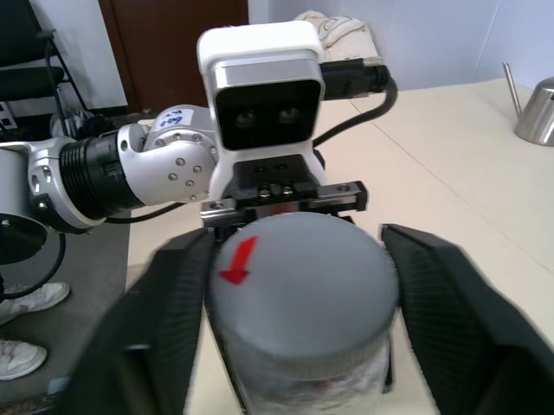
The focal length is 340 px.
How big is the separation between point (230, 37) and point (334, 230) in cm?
7.7

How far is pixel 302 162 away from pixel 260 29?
0.183 ft

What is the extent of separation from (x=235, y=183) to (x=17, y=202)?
161 millimetres

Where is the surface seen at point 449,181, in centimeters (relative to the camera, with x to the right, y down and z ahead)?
(23.0, -3.2, 44.5)

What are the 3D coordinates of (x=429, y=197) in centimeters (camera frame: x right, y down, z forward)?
(19.1, -1.1, 41.7)

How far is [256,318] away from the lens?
0.252 ft

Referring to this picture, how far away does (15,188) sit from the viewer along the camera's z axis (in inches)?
8.50

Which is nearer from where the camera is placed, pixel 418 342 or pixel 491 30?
pixel 418 342

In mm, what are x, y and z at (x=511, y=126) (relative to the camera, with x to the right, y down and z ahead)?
(398, -134, 568)

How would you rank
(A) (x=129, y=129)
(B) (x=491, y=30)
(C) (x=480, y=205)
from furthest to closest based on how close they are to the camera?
(B) (x=491, y=30), (C) (x=480, y=205), (A) (x=129, y=129)

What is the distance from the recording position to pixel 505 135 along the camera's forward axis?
0.544 m

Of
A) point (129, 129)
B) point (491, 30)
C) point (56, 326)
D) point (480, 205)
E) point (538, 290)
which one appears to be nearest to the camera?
point (129, 129)

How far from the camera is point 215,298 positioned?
0.281ft

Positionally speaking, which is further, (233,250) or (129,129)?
(129,129)

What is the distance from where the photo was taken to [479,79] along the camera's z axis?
766 millimetres

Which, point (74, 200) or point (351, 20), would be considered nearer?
point (74, 200)

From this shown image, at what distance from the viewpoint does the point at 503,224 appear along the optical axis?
0.379 m

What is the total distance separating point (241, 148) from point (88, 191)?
0.133m

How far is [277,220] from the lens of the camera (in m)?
0.100

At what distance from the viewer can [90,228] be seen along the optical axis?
245mm

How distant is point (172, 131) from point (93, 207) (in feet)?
0.256

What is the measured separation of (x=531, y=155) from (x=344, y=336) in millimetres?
567

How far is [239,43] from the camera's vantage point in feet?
0.390
